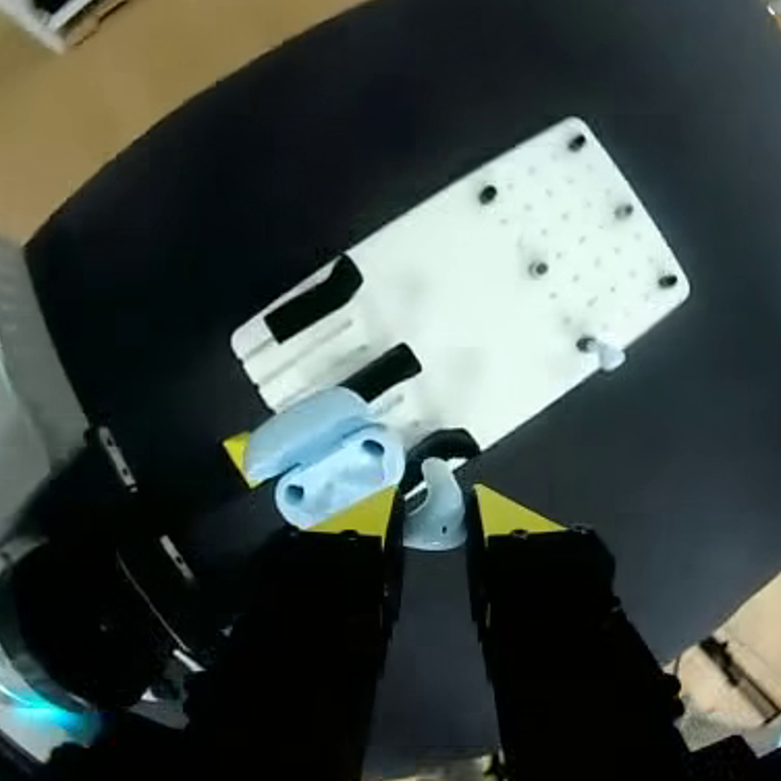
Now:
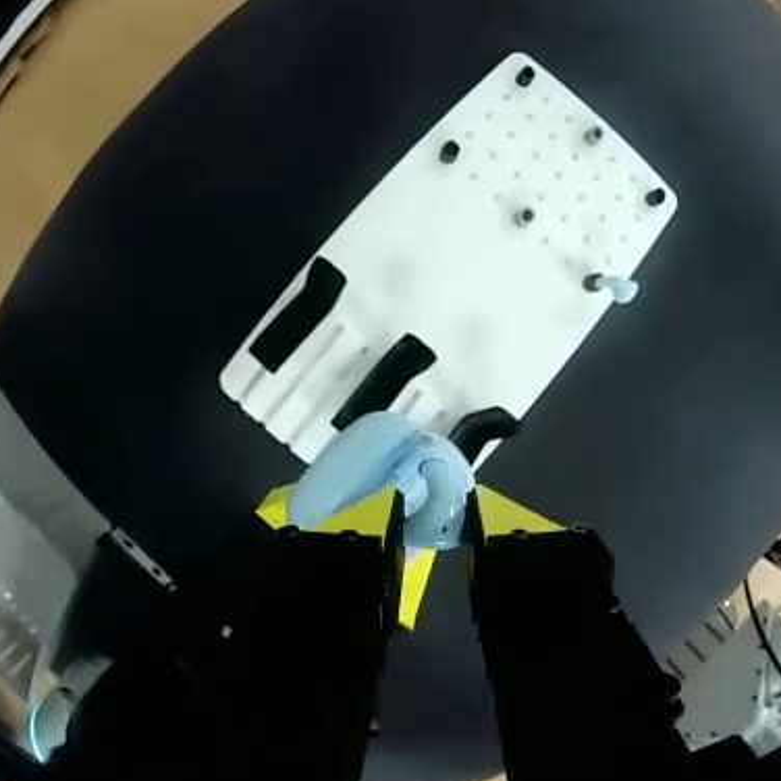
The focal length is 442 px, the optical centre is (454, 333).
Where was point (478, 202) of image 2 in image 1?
[501, 245]
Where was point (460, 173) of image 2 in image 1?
[492, 215]
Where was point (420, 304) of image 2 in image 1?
[425, 321]
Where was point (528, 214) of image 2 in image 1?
[543, 268]
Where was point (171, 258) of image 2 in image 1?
[221, 218]
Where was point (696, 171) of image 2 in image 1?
[717, 267]
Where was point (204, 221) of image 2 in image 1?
[258, 195]
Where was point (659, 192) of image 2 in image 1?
[673, 278]
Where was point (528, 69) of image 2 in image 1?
[581, 137]
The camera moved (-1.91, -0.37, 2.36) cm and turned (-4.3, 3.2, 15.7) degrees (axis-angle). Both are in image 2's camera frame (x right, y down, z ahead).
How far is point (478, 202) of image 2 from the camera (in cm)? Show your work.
Match in image 1: (501, 245)
Lens distortion: small
Corrected for the turn = (501, 245) rotated by (4.3, -3.2, -15.7) degrees = (447, 204)
Disparity in x = 447 - 478 = -31 px
Pixels from centre = 447 - 454 = -7 px
Depth = (focal length * move right - pixels from centre * move ahead) / disparity = (442 * (-1.91) - (-7) * 2.36) / (-31) = (-844.22 - (-16.52)) / (-31) = -827.7 / (-31) = 26.7 cm
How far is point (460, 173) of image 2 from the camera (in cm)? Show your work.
Match in image 1: (492, 215)
Lens distortion: too large to triangulate
Depth ~ 26.0 cm
